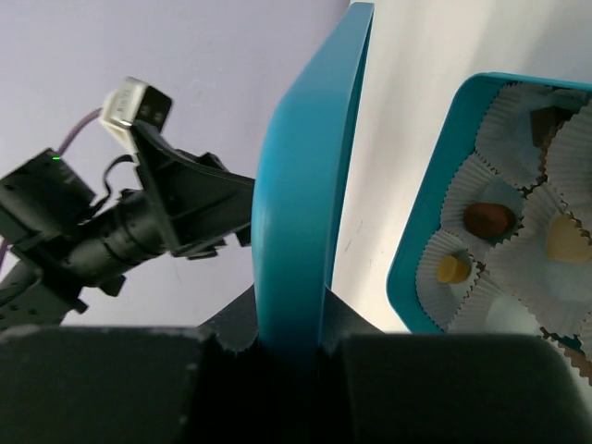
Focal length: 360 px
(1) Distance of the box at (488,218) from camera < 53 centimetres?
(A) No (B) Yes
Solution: (B) Yes
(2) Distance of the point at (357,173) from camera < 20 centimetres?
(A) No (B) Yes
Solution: (A) No
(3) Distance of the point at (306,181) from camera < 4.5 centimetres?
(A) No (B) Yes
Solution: (A) No
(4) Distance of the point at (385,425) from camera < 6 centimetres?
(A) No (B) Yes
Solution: (B) Yes
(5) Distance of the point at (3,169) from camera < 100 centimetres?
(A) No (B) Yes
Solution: (B) Yes
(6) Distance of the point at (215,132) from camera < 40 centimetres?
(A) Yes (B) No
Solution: (B) No
